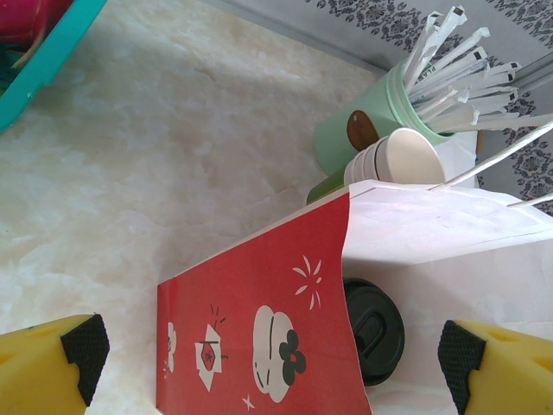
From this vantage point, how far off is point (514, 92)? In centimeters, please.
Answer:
Approx. 37.3 cm
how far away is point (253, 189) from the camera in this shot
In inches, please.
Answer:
Approx. 16.4 in
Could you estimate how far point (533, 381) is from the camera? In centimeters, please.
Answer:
Approx. 6.3 cm
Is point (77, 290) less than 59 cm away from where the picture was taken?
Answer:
Yes
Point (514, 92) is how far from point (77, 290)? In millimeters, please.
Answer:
Approx. 490 mm
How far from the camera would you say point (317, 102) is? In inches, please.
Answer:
Approx. 20.4 in
